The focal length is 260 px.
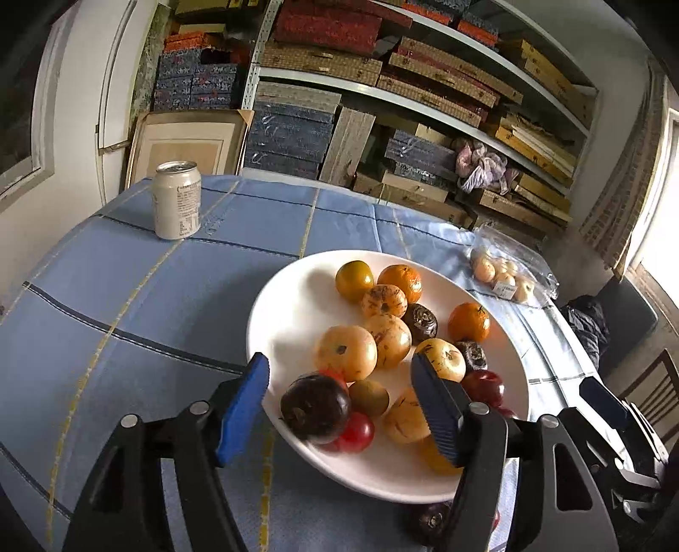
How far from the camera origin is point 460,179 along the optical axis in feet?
3.613

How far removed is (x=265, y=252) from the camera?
304mm

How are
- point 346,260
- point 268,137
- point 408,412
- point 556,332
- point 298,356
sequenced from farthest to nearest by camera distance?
point 268,137
point 556,332
point 346,260
point 298,356
point 408,412

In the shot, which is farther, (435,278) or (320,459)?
(435,278)

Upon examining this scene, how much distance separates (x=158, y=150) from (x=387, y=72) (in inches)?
44.29

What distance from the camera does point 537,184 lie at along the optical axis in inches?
41.25

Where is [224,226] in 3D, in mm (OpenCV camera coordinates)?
(-160, -86, 325)

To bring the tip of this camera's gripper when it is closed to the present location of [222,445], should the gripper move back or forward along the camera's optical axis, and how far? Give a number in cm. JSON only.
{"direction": "back", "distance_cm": 6.8}

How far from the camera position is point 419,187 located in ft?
3.850

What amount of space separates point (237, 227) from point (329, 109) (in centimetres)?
98.8

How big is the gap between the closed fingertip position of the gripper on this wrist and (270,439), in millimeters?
80

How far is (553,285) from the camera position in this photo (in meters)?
0.339

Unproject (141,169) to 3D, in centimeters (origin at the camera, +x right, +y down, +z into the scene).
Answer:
(-98.9, -59.5, 91.3)

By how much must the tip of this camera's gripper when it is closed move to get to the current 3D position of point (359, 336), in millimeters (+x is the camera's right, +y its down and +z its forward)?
(13, -3, 47)

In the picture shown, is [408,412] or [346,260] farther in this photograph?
[346,260]

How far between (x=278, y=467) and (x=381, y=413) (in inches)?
3.01

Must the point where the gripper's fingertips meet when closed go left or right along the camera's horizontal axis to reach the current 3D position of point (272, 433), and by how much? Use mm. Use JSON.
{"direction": "left", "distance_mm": 45}

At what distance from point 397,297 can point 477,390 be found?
0.106m

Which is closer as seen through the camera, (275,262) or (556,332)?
(275,262)

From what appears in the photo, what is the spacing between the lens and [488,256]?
39.7cm

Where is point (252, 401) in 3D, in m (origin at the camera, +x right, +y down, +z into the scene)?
(-0.034, 0.043, 0.090)

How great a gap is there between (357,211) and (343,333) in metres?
0.336

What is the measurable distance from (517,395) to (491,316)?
0.337ft

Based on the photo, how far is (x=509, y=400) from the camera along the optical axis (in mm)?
186

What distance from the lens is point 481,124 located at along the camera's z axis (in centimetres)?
98.5

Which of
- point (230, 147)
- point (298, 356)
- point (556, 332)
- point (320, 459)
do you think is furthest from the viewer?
point (230, 147)

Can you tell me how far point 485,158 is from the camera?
1.044 metres
